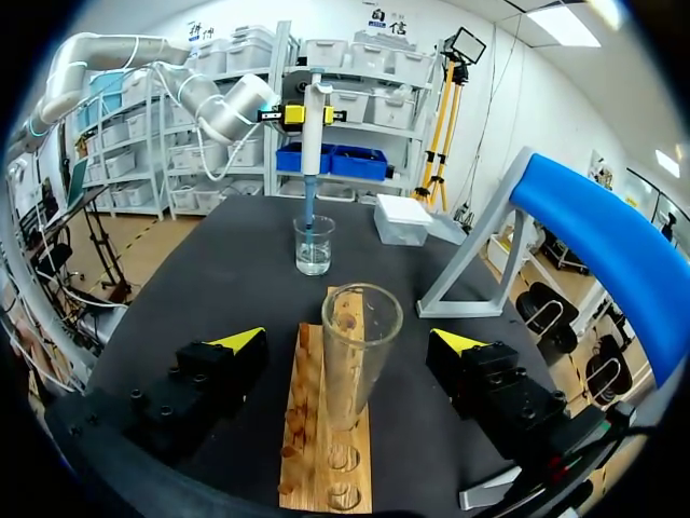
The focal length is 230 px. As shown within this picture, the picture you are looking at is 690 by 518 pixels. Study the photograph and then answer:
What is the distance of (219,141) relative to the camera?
1.333ft

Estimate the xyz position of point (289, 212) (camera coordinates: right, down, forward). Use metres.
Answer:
(-0.153, -0.102, 0.559)

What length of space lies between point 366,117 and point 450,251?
4.809ft

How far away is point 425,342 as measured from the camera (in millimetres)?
284

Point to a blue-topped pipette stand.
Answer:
(604, 231)

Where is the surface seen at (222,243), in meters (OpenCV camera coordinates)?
(-0.259, -0.018, 0.414)

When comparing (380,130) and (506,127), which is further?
(506,127)

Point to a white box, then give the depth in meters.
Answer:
[409,221], 0.455 meters

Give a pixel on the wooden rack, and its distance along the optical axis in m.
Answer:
(325, 433), 0.114 m

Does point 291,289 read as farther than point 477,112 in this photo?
No

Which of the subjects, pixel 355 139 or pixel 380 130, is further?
pixel 355 139

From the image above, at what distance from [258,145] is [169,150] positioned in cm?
111.9

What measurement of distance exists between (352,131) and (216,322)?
6.958ft

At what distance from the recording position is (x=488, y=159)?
6.748 ft

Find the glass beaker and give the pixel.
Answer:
(314, 244)

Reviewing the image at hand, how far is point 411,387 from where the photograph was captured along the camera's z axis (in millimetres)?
226

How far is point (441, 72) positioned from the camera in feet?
4.089

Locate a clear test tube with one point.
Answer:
(358, 345)

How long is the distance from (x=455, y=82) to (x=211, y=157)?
2054 millimetres

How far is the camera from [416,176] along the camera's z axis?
1.703 metres

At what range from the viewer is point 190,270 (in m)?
0.335

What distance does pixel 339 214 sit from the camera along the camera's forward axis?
1.903ft
